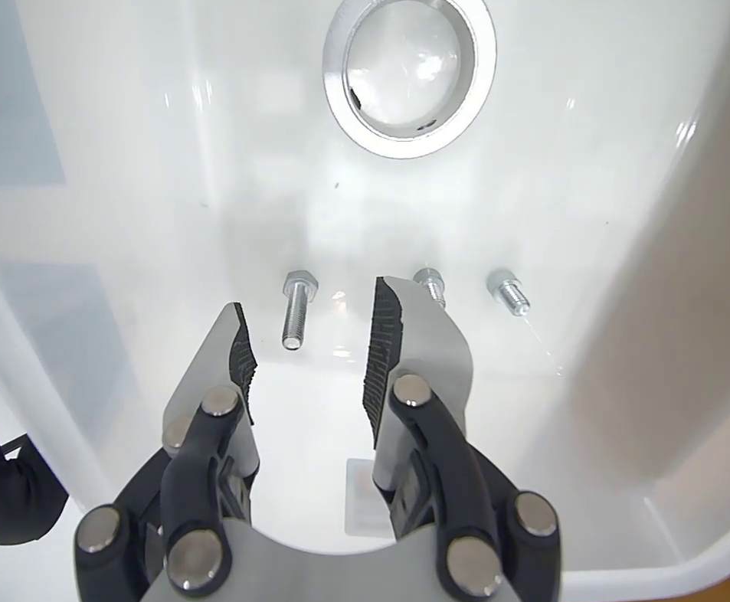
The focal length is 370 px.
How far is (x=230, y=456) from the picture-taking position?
77 mm

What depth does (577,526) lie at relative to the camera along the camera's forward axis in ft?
0.453

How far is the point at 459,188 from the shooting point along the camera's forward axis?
0.141m

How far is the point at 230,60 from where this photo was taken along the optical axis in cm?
11.5

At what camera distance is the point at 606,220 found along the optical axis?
14.8cm

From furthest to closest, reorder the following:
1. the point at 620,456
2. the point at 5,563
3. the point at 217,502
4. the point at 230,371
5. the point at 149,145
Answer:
the point at 5,563
the point at 620,456
the point at 149,145
the point at 230,371
the point at 217,502

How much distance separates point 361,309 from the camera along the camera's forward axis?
0.172m

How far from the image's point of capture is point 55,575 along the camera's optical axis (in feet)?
6.320

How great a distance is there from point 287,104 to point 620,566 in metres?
0.198

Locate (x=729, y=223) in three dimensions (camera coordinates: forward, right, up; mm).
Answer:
(120, 120, 26)

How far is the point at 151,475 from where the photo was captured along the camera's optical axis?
74 millimetres

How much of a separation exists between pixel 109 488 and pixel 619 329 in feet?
0.647

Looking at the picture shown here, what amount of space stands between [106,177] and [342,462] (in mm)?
143

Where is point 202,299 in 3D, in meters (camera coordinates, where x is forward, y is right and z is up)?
(0.165, -0.076, 0.000)

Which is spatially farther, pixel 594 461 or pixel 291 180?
pixel 594 461

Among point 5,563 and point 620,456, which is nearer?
point 620,456

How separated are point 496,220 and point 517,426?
111 millimetres
